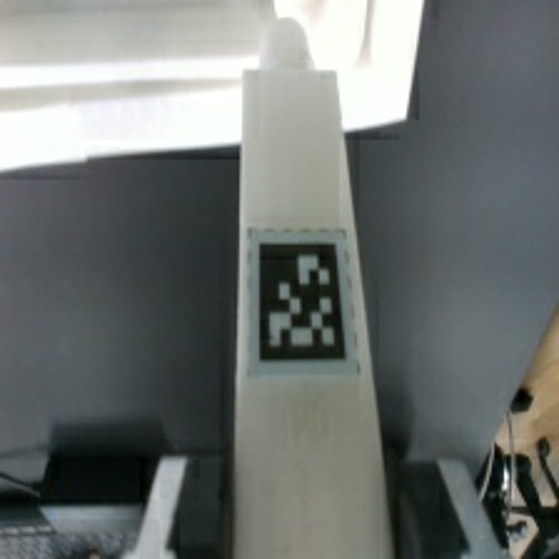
What's the spatial distance between point <527, 268> and point <205, 113> in cm? Number only.
=> 26.4
What's the range from the camera to point <205, 113> in cm? Number only.
=> 20.4
What's the distance to point <170, 58> from the camera position in cm? Number only.
=> 19.4
Measure the straight-line distance from point <395, 155> to point <233, 113>. Report lengths in cm. Number only.
=> 11.3
What is the distance between the camera and point <527, 268> in cm? Number only.
=> 31.6
